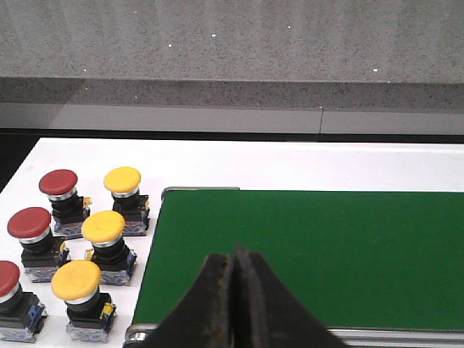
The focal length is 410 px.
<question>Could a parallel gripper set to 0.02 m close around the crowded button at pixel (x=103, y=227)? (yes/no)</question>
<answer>No</answer>
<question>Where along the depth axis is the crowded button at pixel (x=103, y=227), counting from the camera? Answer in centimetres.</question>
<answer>37.9 cm</answer>
